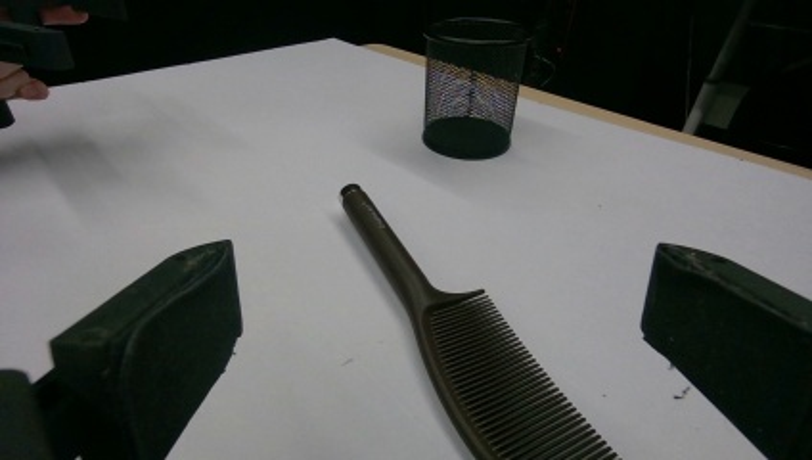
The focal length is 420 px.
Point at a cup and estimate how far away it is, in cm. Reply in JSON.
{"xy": [475, 45], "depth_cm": 30.4}
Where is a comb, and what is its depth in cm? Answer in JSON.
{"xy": [518, 420], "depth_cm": 16.9}
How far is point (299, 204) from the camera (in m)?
0.307
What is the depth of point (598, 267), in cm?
25.7
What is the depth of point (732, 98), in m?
1.367
